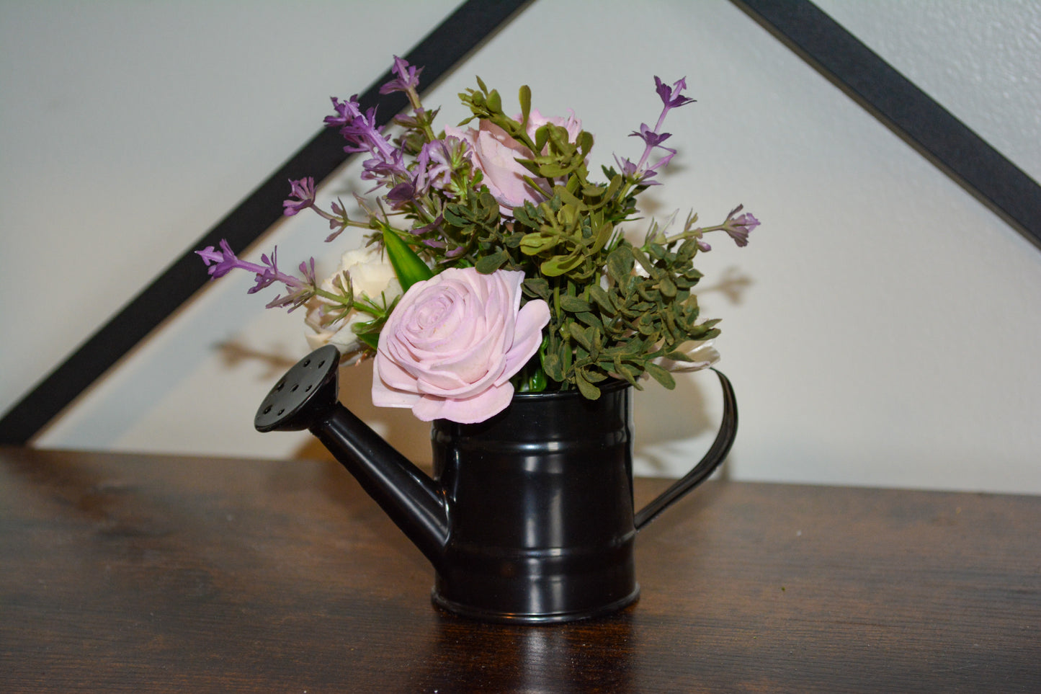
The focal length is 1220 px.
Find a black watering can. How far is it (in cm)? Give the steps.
Position in the image: (504, 495)
Endpoints: (254, 420), (645, 525)
Apparent span = sqrt((645 - 254)**2 + (525 - 420)**2) = 405 px
Actual span ~ 15.6 cm
Distance from the camera = focal length * actual span / apparent span = 1220 * 15.6 / 405 = 47.0 cm
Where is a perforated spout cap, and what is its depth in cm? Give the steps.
Position in the image: (301, 393)
Endpoints: (264, 430), (338, 352)
Apparent span = sqrt((338 - 264)**2 + (430 - 352)**2) = 108 px
Actual span ~ 4.1 cm
Distance from the camera = focal length * actual span / apparent span = 1220 * 4.1 / 108 = 46.3 cm
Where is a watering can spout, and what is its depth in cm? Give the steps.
Position in the image: (357, 449)
Endpoints: (284, 376), (447, 541)
Apparent span = sqrt((447 - 284)**2 + (541 - 376)**2) = 232 px
Actual span ~ 9.0 cm
Distance from the camera = focal length * actual span / apparent span = 1220 * 9.0 / 232 = 47.3 cm
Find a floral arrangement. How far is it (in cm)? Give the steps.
Position in the image: (501, 257)
Endpoints: (205, 249), (743, 245)
Apparent span = sqrt((743 - 205)**2 + (249 - 245)**2) = 538 px
Actual span ~ 19.8 cm
Distance from the camera = focal length * actual span / apparent span = 1220 * 19.8 / 538 = 44.9 cm
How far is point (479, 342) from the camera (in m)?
0.426
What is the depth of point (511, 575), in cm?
46.9
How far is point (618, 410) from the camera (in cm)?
47.8
